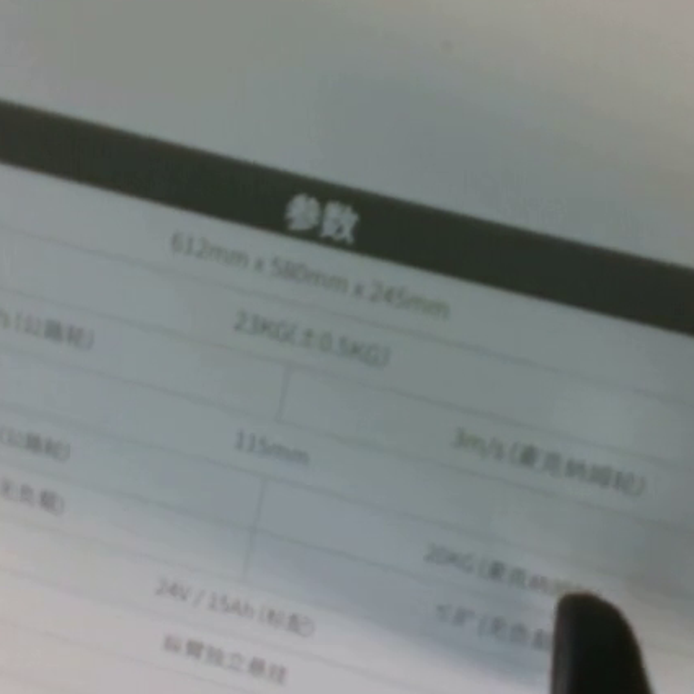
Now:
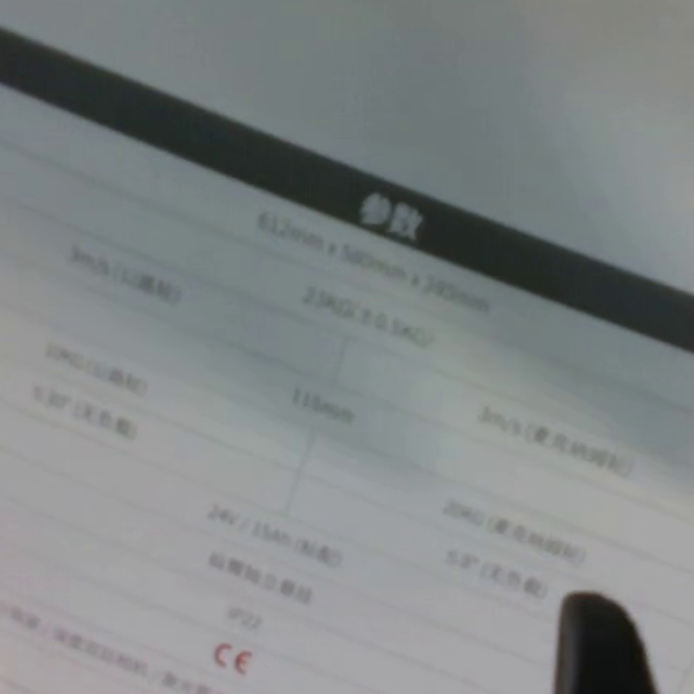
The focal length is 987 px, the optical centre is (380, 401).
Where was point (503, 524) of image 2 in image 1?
[498, 569]
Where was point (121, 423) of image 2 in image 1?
[45, 496]
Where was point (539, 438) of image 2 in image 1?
[527, 460]
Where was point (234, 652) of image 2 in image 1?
out of view
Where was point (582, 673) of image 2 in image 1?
on the gripper
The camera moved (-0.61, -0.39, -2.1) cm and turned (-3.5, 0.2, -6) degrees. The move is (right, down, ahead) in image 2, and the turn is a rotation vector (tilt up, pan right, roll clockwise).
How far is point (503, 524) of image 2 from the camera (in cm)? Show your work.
Match in image 1: (498, 569)
Lens distortion: small
Corrected for the turn = (498, 569) rotated by (3.5, -0.2, 6) degrees = (479, 519)
Parallax in x = 479 - 503 = -24 px
Pixels from centre = 479 - 380 = 99 px
Depth = (focal length * move right - pixels from centre * move ahead) / parallax = (987 * (-0.61) - 99 * (-2.1)) / (-24) = (-602.07 - (-207.9)) / (-24) = -394.17 / (-24) = 16.4 cm
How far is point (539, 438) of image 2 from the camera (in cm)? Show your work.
Match in image 1: (527, 460)
Lens distortion: small
Corrected for the turn = (527, 460) rotated by (3.5, -0.2, 6) degrees = (519, 415)
Parallax in y = 415 - 438 = -23 px
Pixels from centre = 415 - 401 = 14 px
Depth = (focal length * move down - pixels from centre * move ahead) / parallax = (987 * (-0.39) - 14 * (-2.1)) / (-23) = (-384.93 - (-29.4)) / (-23) = -355.53 / (-23) = 15.5 cm
